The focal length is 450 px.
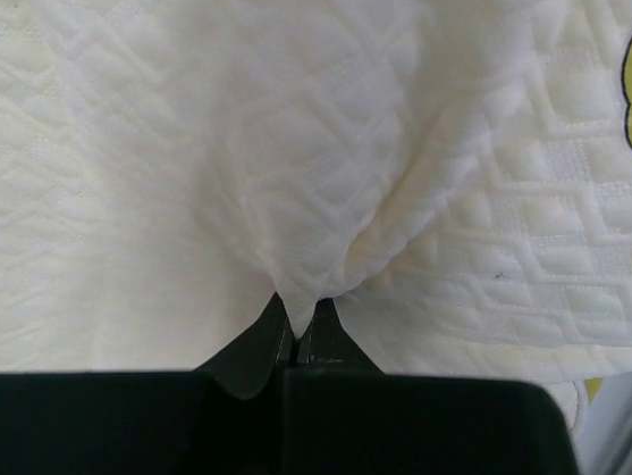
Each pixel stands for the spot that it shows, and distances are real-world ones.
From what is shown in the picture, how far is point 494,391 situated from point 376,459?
0.035 feet

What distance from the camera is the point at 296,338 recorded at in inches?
3.92

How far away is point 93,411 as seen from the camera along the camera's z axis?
3.2cm

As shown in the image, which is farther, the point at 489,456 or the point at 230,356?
the point at 230,356

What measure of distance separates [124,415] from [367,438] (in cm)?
1.8

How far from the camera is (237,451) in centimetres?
5.4

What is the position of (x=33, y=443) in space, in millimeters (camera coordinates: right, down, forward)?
(-20, 15, 31)

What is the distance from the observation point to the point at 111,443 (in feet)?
0.101

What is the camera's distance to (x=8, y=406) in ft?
0.107

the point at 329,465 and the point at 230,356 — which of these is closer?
the point at 329,465

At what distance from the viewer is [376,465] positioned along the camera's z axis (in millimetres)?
30

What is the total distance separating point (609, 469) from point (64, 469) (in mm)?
446

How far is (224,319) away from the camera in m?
0.201

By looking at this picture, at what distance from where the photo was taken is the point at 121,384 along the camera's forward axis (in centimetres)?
3.4

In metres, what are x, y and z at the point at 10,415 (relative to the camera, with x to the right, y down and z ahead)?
(-0.022, 0.013, 0.032)

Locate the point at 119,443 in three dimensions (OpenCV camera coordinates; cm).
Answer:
(-1.4, 1.4, 3.1)

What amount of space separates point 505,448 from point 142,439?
0.083ft

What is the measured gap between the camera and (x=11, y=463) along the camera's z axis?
1.19 inches
